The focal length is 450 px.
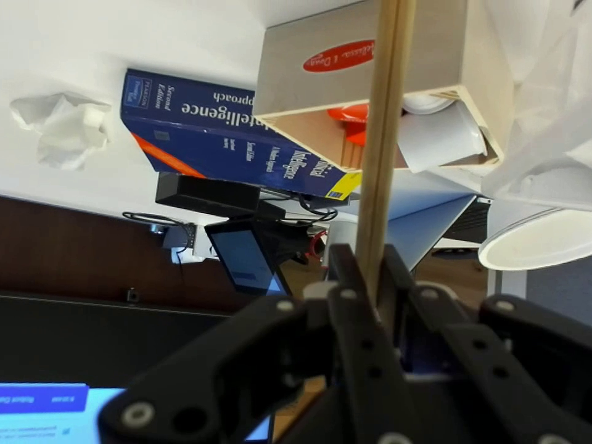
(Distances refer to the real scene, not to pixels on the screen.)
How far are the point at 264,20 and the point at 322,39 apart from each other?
45mm

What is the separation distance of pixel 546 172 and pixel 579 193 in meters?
0.05

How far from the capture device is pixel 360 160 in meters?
0.38

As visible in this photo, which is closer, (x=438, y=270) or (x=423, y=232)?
(x=423, y=232)

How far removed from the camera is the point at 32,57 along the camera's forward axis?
37.4cm

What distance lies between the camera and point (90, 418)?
132.2 centimetres

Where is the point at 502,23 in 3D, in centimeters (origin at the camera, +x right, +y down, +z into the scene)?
(11.9, -11.5, 26.6)

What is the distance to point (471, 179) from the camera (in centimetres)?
58.9

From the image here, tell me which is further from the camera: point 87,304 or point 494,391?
point 87,304

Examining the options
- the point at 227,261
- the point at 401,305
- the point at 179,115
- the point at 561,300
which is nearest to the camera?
the point at 401,305

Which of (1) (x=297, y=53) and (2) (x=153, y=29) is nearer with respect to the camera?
(1) (x=297, y=53)

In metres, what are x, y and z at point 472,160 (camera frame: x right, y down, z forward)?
(0.125, -0.044, 0.327)

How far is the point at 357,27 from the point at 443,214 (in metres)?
0.49

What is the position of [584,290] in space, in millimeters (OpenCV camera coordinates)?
(1935, 458, 3115)

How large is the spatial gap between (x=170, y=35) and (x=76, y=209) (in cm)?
125.9

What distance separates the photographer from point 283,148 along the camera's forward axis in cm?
40.7

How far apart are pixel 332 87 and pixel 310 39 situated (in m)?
0.04

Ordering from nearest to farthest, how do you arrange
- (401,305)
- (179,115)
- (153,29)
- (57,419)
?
(401,305), (153,29), (179,115), (57,419)

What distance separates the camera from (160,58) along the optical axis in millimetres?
351

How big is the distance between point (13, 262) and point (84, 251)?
202mm

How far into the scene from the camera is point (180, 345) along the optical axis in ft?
4.97

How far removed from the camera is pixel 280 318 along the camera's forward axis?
114 mm

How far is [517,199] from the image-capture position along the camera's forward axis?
0.687ft
